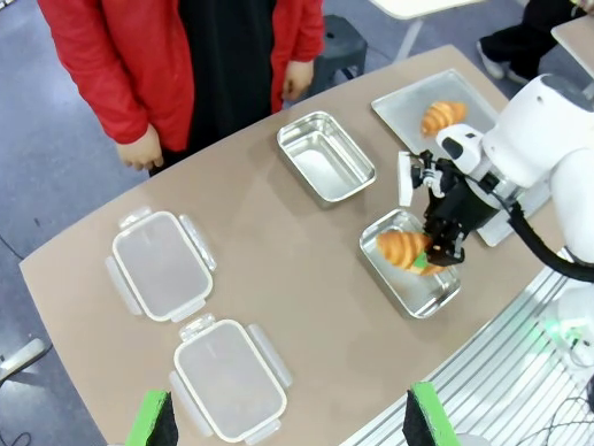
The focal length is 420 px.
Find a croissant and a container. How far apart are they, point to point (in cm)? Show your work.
Croissant: at (445, 114), depth ~ 82.5 cm
Container: at (330, 163), depth ~ 80.3 cm
Gap across the image ~ 29.4 cm
Depth gap = 82.5 - 80.3 = 2.2 cm
Distance = sqrt(gap across the image**2 + depth gap**2) = sqrt(29.4**2 + 2.2**2) = 29.5 cm
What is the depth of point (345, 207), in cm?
77.9
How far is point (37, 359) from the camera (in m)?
1.43
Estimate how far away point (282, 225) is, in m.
0.75
